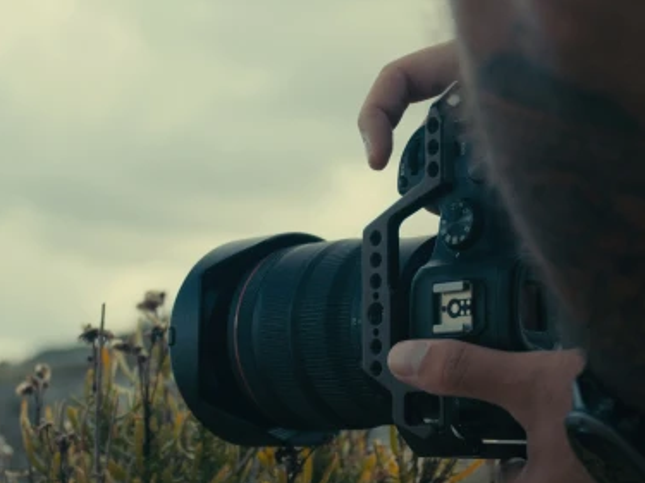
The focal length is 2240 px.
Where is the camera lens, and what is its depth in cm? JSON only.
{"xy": [281, 341], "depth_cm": 100.3}
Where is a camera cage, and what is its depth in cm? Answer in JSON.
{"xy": [398, 284], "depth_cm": 91.7}
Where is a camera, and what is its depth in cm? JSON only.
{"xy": [356, 308], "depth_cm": 96.8}
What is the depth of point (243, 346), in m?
1.029
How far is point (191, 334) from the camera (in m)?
1.049
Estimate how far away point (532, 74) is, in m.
0.676
